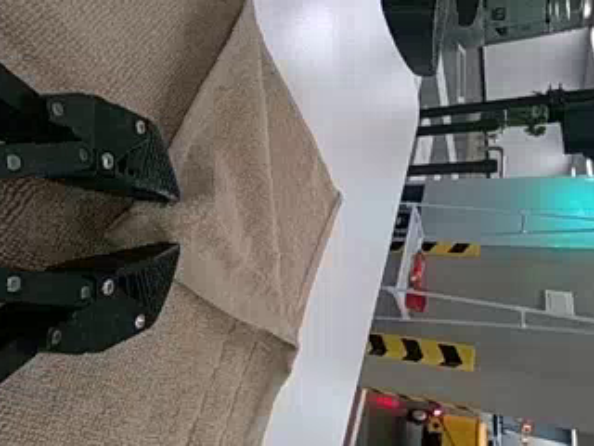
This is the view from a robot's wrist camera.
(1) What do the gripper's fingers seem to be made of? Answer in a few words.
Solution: Black plastic or metal, with metal screws
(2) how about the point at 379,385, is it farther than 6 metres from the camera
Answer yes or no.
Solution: no
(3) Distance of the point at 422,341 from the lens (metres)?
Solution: 2.03 metres
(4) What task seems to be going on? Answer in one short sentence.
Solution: The robot seems to be folding or unfolding a brown towel.
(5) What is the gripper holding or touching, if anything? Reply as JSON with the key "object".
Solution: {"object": "brown towel"}
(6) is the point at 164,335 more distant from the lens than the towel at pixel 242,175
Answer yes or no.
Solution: no
